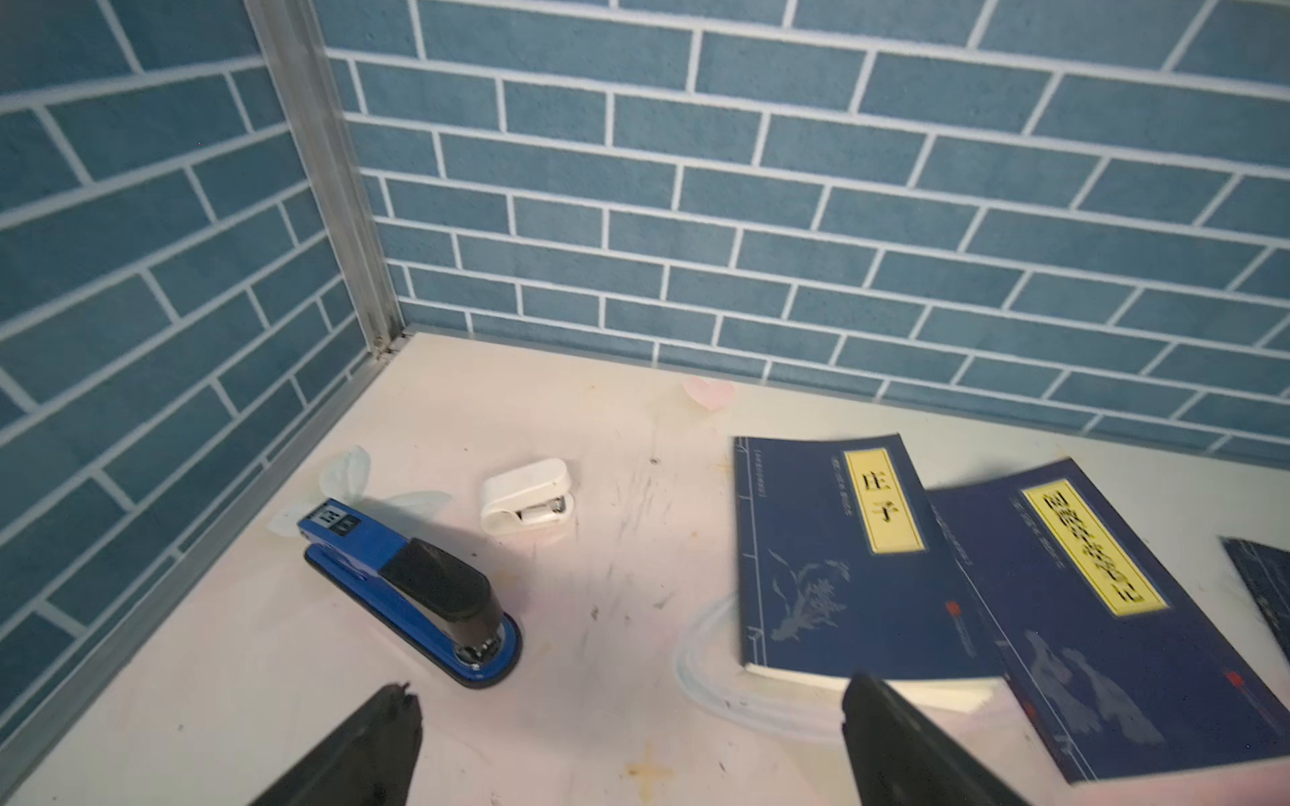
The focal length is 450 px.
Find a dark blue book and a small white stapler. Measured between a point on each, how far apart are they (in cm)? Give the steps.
Dark blue book: pixel (853, 586), depth ≈ 28.5 cm
Small white stapler: pixel (526, 499), depth ≈ 30.1 cm
Offset in the image plane ≈ 21.6 cm
Depth offset = 30.1 − 28.5 = 1.6 cm
Total distance = √(offset in the image plane² + depth offset²) = √(21.6² + 1.6²) = 21.7 cm
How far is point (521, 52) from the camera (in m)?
0.352
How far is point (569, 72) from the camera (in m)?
0.355
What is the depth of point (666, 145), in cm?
37.4
